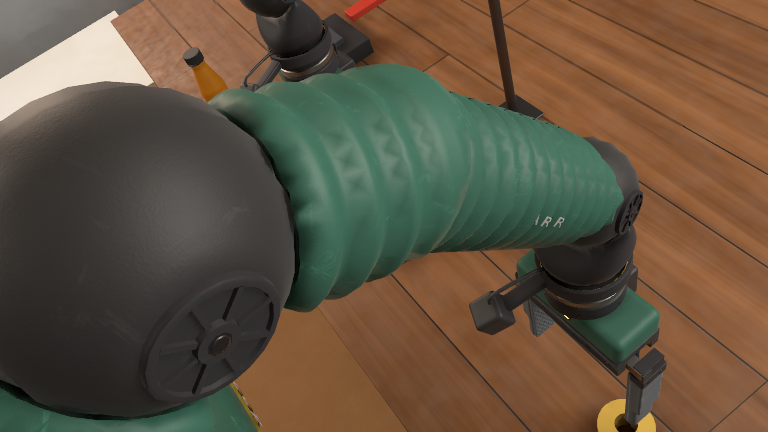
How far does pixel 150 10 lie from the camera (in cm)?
166.7

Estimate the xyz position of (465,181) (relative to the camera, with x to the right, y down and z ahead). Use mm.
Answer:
(29, -12, 231)

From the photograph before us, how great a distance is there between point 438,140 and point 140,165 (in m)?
0.105

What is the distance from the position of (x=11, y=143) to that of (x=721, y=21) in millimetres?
1180

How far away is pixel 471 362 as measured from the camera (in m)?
0.842

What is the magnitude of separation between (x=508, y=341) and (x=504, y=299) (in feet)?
1.246

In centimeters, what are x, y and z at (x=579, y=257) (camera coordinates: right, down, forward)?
(13.2, 2.8, 44.2)

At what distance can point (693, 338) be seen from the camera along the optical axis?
0.783 metres

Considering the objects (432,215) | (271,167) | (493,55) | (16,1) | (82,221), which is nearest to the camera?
(82,221)

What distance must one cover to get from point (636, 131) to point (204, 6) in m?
1.094

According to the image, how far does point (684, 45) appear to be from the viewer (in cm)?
107.9

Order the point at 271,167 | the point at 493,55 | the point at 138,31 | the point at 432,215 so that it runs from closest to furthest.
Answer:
the point at 271,167
the point at 432,215
the point at 493,55
the point at 138,31

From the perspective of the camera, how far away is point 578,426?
757 mm

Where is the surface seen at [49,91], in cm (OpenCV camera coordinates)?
(-123.0, -45.8, 240.1)

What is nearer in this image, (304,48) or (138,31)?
(304,48)

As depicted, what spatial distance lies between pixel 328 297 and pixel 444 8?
1.195 meters

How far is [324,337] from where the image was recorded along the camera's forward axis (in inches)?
70.02

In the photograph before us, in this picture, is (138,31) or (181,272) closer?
(181,272)

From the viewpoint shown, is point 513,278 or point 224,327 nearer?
point 224,327

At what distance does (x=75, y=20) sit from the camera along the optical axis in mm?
2766

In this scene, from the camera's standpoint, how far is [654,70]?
106.4 cm

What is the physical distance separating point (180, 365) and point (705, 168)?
920mm

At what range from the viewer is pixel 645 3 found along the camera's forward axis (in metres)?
1.168
